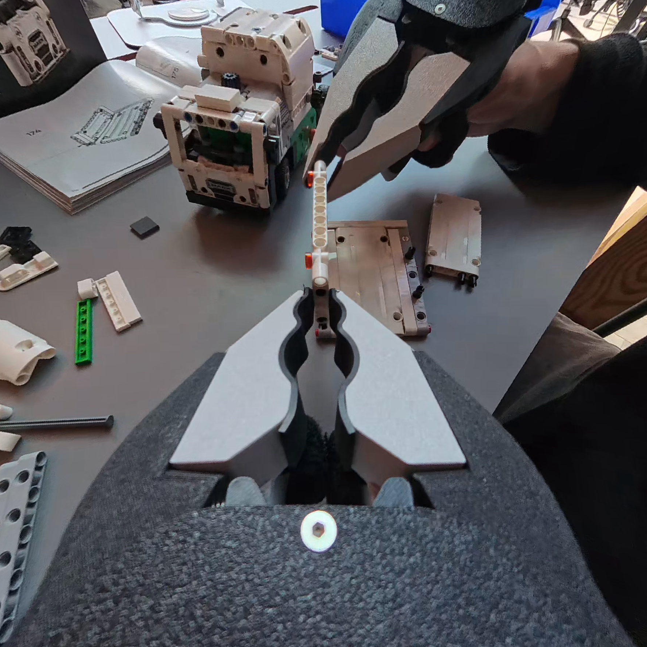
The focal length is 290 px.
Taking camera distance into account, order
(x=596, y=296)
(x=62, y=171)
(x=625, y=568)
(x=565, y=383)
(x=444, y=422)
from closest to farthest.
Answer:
(x=444, y=422), (x=625, y=568), (x=62, y=171), (x=565, y=383), (x=596, y=296)

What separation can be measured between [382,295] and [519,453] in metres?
0.14

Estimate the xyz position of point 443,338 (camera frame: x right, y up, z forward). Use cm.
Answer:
(8.0, -1.0, 19.6)

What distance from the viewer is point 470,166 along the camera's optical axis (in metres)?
0.30

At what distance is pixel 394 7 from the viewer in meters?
0.17

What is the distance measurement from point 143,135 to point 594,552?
1.605ft

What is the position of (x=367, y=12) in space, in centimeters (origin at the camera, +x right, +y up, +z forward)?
(2.7, 18.6, 17.9)

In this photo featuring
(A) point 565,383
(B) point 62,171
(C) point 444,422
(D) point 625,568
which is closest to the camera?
(C) point 444,422

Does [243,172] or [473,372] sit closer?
[473,372]

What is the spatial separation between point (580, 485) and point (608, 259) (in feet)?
2.53

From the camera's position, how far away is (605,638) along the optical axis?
4.1 cm

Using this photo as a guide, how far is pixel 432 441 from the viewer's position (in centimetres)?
6.8

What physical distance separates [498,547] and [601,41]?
14.30 inches

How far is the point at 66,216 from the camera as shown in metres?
0.24

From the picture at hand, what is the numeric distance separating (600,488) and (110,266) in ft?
1.23

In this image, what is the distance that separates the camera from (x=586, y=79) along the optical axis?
228 millimetres

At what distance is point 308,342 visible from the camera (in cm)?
19.2

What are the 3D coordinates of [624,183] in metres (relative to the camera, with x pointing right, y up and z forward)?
(0.296, 0.137, 0.291)

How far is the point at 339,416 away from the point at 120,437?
0.473ft

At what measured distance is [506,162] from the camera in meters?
0.29

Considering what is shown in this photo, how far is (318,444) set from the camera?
0.513ft

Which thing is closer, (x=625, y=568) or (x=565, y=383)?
(x=625, y=568)

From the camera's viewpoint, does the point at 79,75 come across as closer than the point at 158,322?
No
